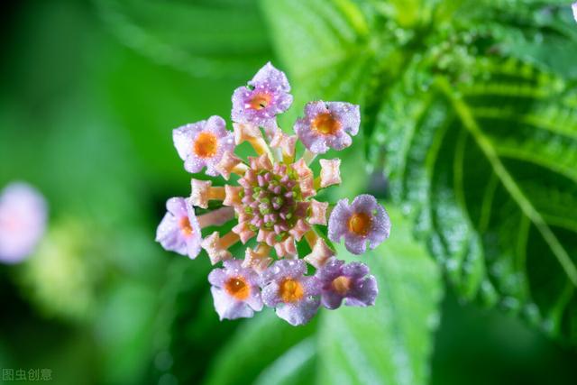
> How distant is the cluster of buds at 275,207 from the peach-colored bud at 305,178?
approx. 0.5 cm
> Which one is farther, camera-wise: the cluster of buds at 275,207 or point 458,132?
point 458,132
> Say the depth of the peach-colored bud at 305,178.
approx. 12.2 cm
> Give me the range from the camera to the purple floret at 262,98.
approx. 11.9 cm
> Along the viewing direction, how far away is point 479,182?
approx. 15.2 cm
